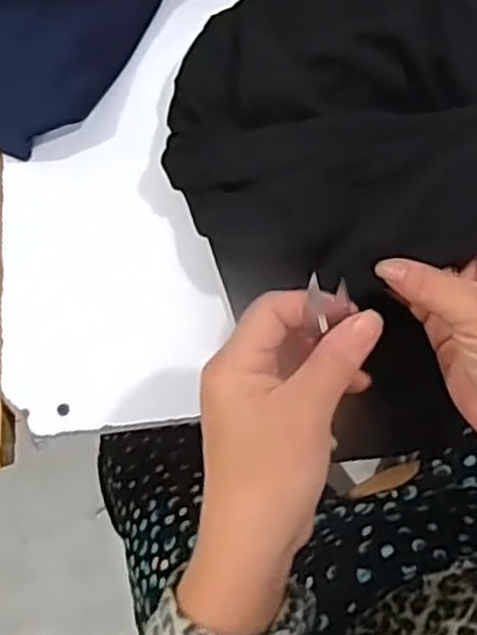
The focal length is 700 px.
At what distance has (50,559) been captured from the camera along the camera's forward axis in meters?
1.196

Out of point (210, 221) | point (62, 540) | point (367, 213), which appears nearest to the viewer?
point (367, 213)

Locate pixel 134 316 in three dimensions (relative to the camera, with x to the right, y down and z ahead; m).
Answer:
(-0.069, -0.004, 0.493)

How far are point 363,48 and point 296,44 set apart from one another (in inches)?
1.73

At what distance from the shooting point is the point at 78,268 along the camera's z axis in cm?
50.1

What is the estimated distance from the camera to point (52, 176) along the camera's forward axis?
0.507 metres

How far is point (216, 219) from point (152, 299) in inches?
2.87

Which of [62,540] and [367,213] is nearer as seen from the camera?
[367,213]

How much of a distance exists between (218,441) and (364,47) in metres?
0.256

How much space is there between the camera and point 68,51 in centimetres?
49.4

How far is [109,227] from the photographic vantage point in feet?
1.650

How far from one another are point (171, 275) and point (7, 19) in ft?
0.714

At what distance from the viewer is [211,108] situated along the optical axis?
18.43 inches

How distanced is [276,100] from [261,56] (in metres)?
0.032

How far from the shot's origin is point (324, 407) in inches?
12.78

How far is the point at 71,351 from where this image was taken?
493 millimetres

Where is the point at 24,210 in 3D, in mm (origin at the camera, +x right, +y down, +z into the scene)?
(-150, -79, 506)

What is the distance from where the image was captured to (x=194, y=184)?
0.460 meters

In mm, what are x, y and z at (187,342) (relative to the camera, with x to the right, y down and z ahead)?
(-33, 12, 484)

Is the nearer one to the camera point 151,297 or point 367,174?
point 367,174

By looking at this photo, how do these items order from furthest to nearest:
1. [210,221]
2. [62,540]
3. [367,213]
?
1. [62,540]
2. [210,221]
3. [367,213]

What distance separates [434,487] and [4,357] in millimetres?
304

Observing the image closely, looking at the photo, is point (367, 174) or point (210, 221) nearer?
point (367, 174)
